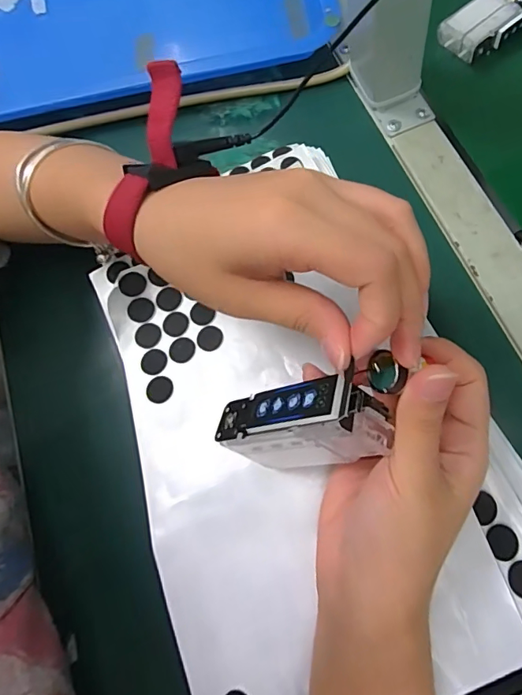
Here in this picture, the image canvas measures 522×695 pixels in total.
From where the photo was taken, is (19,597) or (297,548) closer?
(297,548)

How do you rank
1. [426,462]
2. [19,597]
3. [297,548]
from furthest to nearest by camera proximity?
[19,597]
[297,548]
[426,462]

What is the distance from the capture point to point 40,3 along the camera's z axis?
1.326 feet

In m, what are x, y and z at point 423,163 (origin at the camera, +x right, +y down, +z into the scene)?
(0.119, -0.134, 0.292)

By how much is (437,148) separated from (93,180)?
224 mm

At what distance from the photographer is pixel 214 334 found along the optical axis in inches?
11.25

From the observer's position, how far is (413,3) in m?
0.219

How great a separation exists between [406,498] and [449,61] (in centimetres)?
32.7

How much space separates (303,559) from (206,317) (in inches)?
5.36

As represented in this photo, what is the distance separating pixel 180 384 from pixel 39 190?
126 millimetres

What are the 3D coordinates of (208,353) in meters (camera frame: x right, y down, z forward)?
(-0.025, -0.003, 0.285)

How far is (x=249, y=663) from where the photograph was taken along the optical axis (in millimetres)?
251

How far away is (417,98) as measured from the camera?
29.9 cm

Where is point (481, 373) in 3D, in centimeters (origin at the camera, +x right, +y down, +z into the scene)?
(10.1, 1.0, 19.7)

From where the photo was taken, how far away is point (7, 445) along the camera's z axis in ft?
1.067

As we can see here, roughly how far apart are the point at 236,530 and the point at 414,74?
29.9 cm

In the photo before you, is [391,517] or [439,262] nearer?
[391,517]

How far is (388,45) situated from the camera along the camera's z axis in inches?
9.89

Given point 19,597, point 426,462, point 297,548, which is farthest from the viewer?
point 19,597

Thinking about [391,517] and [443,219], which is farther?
[443,219]

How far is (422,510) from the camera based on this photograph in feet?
0.603

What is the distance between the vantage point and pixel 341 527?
210 mm

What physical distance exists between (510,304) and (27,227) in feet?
1.010
